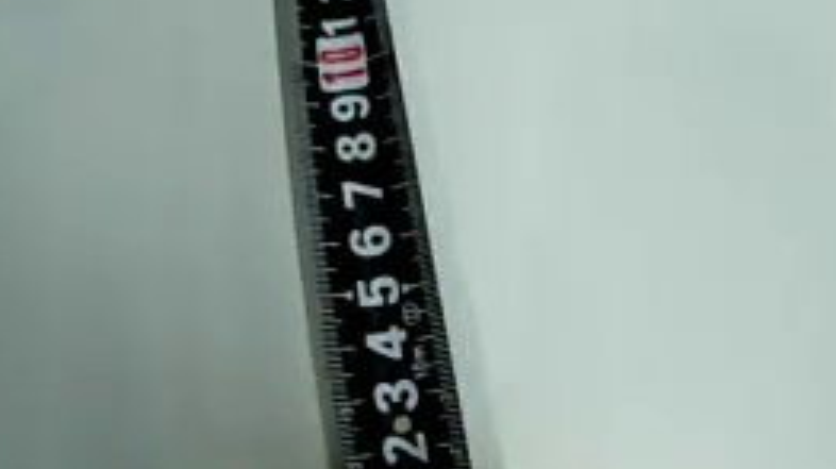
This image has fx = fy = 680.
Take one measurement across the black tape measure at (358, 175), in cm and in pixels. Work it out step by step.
Actual size ≈ 2.2 cm
Edges: (296, 187), (412, 166)
Apparent size = √((412 − 296)² + (187 − 166)²) = 118 px
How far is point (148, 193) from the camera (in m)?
0.145
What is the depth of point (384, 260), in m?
0.118
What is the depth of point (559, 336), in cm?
13.5
